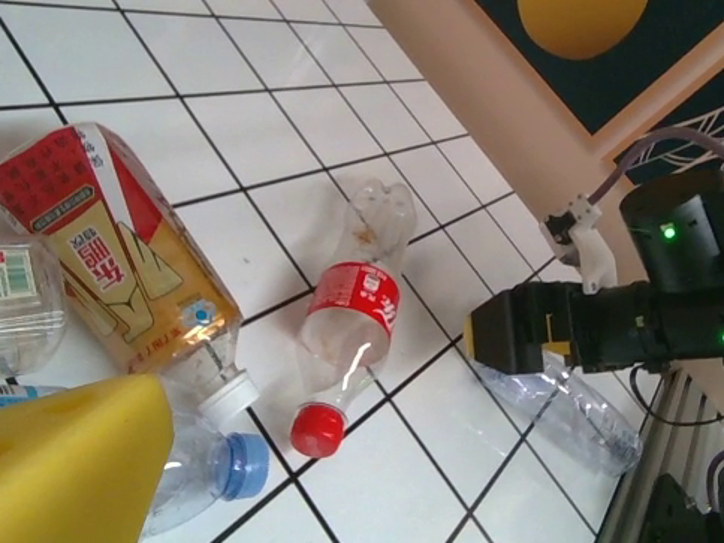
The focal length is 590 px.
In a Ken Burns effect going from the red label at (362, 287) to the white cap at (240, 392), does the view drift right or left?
left

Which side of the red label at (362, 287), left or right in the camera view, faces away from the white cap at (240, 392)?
right

